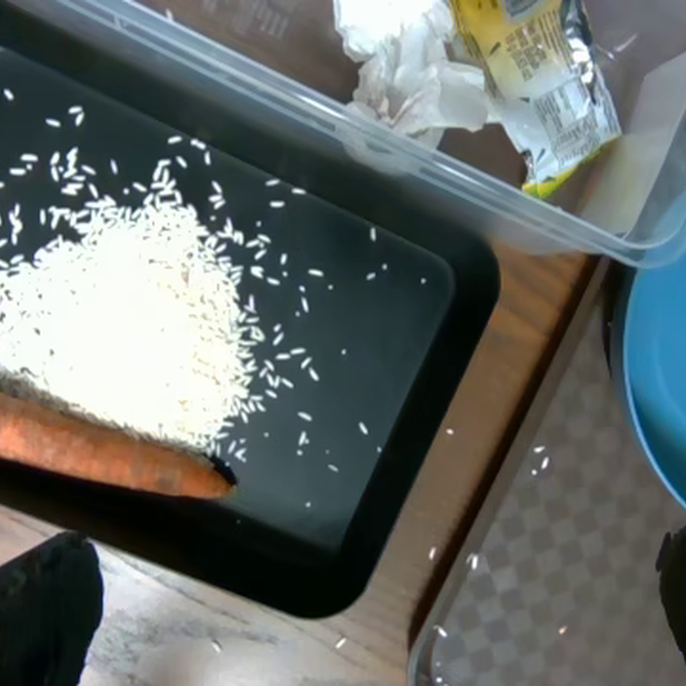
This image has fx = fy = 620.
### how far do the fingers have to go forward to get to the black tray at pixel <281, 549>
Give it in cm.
15.7 cm

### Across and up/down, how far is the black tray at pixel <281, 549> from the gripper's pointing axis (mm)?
left: 46 mm / down: 152 mm

